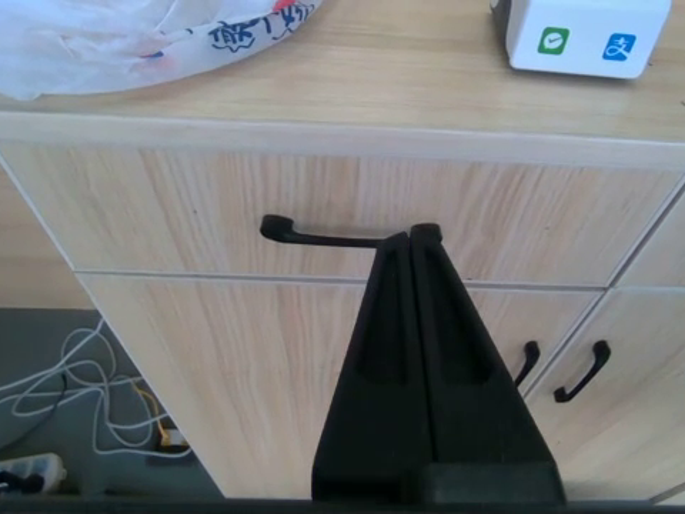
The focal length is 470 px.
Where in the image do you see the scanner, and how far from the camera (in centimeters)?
(587,33), 29.5 centimeters

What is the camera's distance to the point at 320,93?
290 mm

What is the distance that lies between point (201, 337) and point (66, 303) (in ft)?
3.38

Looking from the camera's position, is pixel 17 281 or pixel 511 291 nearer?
pixel 511 291

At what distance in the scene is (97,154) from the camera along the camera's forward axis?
291 millimetres

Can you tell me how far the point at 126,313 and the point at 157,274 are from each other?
0.07m

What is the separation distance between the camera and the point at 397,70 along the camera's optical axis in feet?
1.01

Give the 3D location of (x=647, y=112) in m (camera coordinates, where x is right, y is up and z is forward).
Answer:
(0.196, 0.093, 0.288)

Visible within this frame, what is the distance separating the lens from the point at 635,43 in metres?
0.30

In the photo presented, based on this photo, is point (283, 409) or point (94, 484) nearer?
point (283, 409)

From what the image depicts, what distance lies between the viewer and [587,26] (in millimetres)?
292

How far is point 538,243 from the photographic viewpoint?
13.45 inches

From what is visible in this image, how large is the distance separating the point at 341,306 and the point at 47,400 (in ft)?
3.49

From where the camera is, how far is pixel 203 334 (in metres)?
0.45

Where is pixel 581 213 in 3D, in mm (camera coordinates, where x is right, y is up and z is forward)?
(168, 30, 316)

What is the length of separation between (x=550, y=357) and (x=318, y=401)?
0.27 m

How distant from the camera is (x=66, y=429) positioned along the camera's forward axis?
1121 millimetres

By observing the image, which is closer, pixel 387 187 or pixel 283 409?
pixel 387 187
